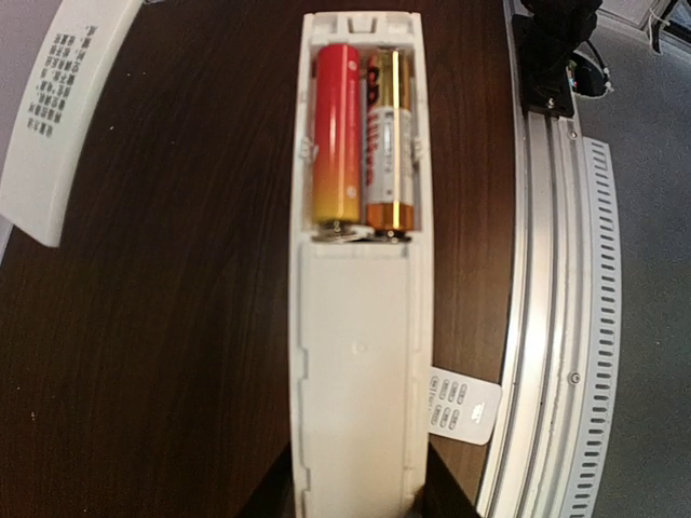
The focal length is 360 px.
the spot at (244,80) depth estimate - 41.8 centimetres.
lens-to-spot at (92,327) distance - 34.2 centimetres.
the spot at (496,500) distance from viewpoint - 26.9 centimetres.
